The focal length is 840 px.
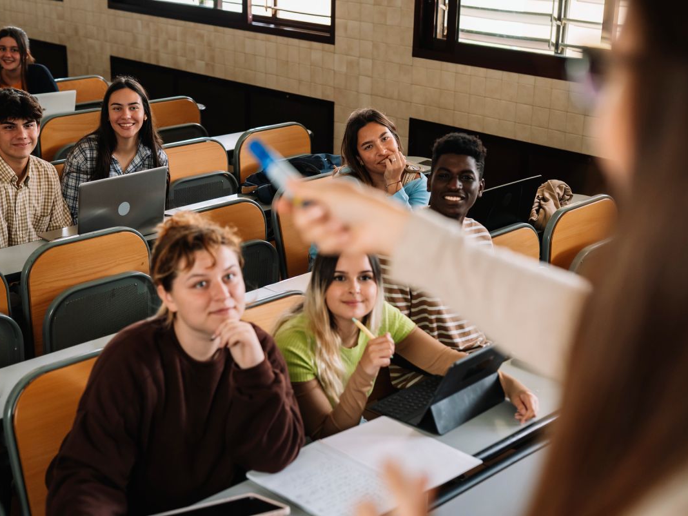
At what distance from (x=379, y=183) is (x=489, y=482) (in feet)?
6.84

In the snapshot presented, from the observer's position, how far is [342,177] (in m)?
3.70

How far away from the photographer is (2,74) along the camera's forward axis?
6.09 meters

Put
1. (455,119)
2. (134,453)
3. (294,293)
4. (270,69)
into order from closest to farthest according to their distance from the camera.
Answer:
(134,453), (294,293), (455,119), (270,69)

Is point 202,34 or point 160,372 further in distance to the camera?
point 202,34

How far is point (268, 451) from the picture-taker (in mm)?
2006

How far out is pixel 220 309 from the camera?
81.6 inches

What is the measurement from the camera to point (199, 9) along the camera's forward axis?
7454 mm

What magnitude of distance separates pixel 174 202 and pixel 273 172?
11.9 ft

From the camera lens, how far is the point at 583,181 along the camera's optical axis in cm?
513

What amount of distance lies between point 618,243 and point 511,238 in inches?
122

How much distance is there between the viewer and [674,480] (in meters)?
0.43

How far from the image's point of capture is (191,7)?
7527 millimetres

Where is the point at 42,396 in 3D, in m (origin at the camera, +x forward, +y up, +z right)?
(2.14, -0.35, -0.77)

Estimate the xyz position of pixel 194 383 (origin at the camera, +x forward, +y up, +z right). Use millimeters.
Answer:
(2067, -310, -369)

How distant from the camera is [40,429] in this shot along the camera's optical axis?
215 centimetres

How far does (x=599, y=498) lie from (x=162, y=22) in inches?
312

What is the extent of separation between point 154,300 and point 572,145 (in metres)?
3.07

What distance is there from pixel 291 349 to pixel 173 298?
0.42m

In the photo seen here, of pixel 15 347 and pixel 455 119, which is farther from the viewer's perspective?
pixel 455 119

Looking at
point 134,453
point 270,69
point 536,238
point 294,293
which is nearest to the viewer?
point 134,453

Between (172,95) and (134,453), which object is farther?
(172,95)

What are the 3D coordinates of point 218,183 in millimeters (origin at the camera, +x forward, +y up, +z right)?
(4572, 407, -683)
